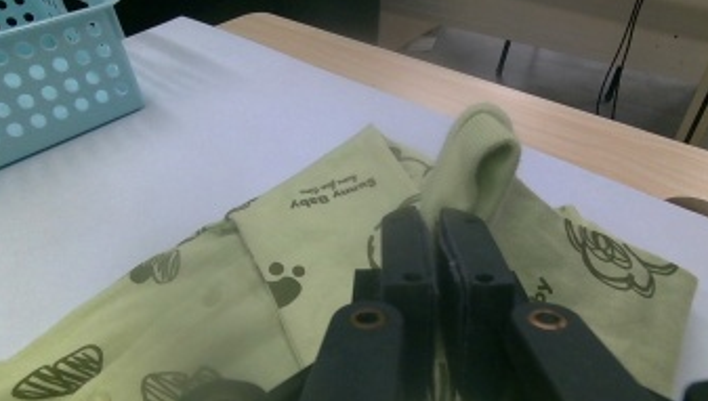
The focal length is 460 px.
[request] What's the distance from my viewpoint to the spot at pixel (597, 13)?
[a] 117 centimeters [b] 204 centimeters
[reply] a
[request] How far from the camera would you say the spot at pixel (276, 282) is?
[a] 37 centimeters [b] 22 centimeters
[reply] b
[request] how far away is the spot at pixel (585, 5) from the spot at pixel (414, 1)
[a] 18 centimeters [b] 11 centimeters [c] 32 centimeters [d] 56 centimeters
[reply] d
[request] Between the spot at pixel (127, 210) and the spot at pixel (276, 282), how far is it?
[a] 43 centimeters [b] 24 centimeters [c] 7 centimeters [d] 13 centimeters
[reply] d
[request] Of the spot at pixel (127, 210) and the spot at pixel (303, 278), is the latter farther from the camera?
[a] No [b] Yes
[reply] a
[request] Between the spot at pixel (414, 1) and the spot at pixel (261, 143), what's closest to the camera?
[a] the spot at pixel (414, 1) [b] the spot at pixel (261, 143)
[reply] b
[request] What's the camera's distance to the spot at pixel (585, 5)?
[a] 80 centimeters [b] 118 centimeters
[reply] b
[request] Between the spot at pixel (303, 278) and the spot at pixel (261, 143), how far is it?
[a] 23 centimeters [b] 38 centimeters [c] 14 centimeters [d] 9 centimeters
[reply] c
